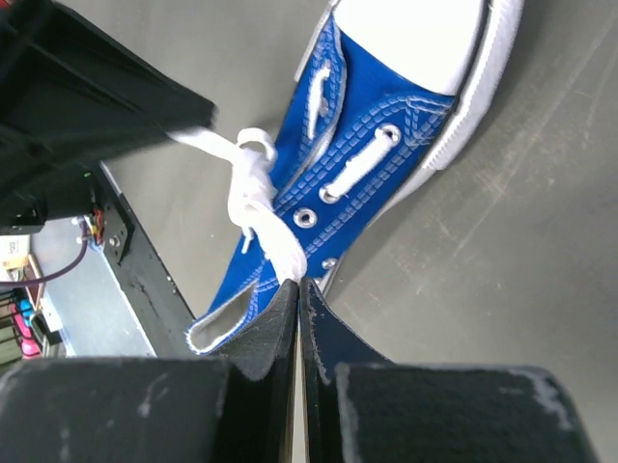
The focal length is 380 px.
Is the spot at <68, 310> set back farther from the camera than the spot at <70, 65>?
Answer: yep
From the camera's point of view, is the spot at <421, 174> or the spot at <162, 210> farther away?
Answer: the spot at <162, 210>
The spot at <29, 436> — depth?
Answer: approx. 3.0 centimetres
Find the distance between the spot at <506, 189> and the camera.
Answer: approx. 17.0 centimetres
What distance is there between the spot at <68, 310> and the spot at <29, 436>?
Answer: approx. 81.3 centimetres
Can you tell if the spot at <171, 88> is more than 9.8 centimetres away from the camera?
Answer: yep
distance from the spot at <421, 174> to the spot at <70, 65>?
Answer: approx. 16.5 centimetres
